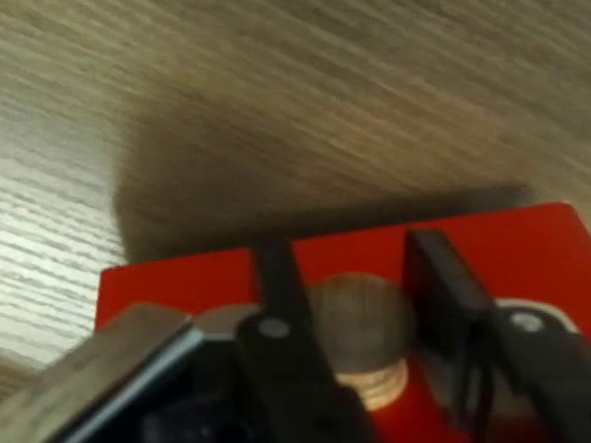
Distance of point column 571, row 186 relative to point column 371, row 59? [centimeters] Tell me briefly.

~6.6 cm

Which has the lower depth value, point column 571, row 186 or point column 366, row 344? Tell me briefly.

Going with point column 366, row 344.

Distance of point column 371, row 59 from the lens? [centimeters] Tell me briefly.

It's 20.1 cm away.

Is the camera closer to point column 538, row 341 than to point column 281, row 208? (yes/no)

Yes.

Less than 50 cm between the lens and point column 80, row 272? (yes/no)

Yes.

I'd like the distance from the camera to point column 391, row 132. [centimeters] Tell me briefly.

It's roughly 21.4 cm from the lens.

